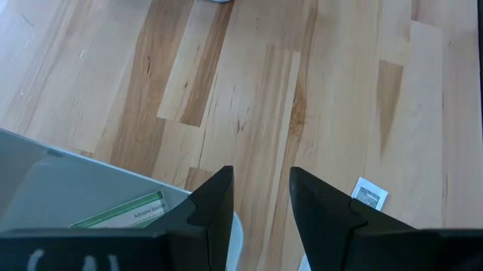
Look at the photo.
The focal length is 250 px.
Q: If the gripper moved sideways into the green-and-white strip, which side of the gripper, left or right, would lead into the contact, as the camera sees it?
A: left
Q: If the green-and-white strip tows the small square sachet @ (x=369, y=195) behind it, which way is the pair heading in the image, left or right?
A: left
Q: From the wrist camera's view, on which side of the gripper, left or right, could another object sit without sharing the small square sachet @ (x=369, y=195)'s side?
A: left
